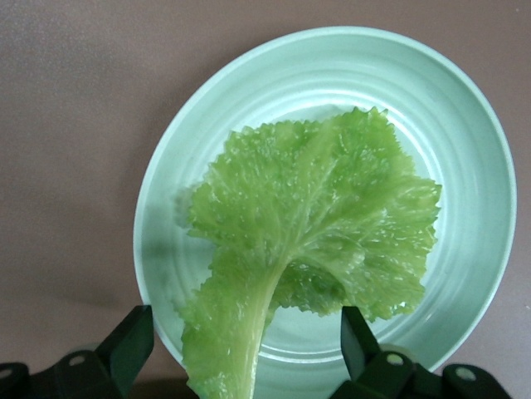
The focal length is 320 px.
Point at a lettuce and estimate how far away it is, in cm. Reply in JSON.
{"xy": [315, 241], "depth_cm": 15.3}
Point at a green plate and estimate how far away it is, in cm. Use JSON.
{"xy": [473, 125], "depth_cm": 16.5}
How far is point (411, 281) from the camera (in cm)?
16.3
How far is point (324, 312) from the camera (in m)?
0.17
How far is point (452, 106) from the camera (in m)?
0.16
